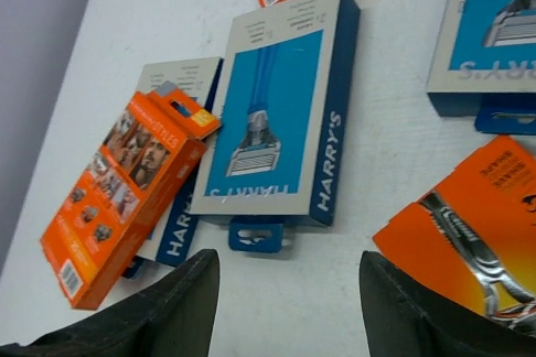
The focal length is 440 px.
Where should a text box go to avoid covering the orange pack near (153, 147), right or left?
Options: right | left
Answer: right
Would someone who claims the orange pack lies left of the image centre be mistaken?
Options: no | yes
Answer: no
